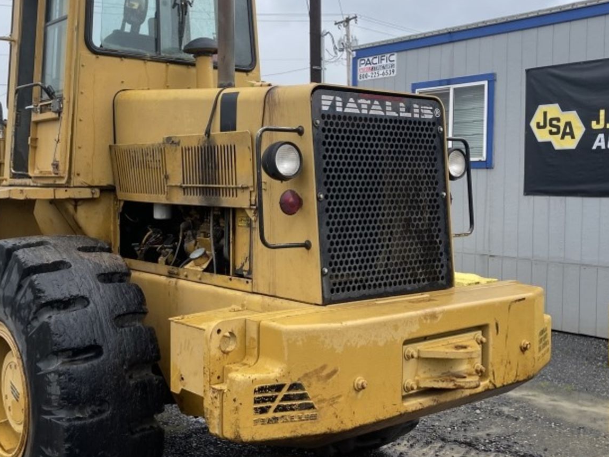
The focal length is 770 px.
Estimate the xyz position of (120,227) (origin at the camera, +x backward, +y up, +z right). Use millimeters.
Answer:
(-4479, 8, -1091)

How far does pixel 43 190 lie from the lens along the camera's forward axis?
419cm

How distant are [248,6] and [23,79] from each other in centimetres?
156

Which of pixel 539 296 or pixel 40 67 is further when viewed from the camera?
pixel 40 67

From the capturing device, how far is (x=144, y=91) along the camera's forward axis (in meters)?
4.27

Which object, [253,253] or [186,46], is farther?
[186,46]

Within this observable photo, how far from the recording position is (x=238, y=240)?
3661 mm

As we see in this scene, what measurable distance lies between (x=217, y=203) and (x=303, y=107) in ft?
2.17

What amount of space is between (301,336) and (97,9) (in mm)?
2464

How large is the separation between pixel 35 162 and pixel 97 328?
1742 mm

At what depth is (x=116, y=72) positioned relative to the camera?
4375 mm

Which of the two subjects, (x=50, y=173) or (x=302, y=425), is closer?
(x=302, y=425)

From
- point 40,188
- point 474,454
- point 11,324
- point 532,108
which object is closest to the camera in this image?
point 11,324

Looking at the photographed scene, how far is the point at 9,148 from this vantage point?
4.85m

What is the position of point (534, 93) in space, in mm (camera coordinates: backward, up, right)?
(-8850, 1527, 2582)

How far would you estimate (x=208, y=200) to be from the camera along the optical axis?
3.71 m

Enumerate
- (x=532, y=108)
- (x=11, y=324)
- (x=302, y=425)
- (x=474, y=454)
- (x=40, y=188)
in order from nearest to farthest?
(x=302, y=425) < (x=11, y=324) < (x=40, y=188) < (x=474, y=454) < (x=532, y=108)

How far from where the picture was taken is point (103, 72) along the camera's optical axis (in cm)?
432

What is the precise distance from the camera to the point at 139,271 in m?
4.18

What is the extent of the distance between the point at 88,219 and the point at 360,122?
1.80 meters

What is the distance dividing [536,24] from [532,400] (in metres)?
4.43

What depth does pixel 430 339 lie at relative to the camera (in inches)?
132

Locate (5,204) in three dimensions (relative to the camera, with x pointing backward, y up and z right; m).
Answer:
(-4.43, 0.14, -1.78)
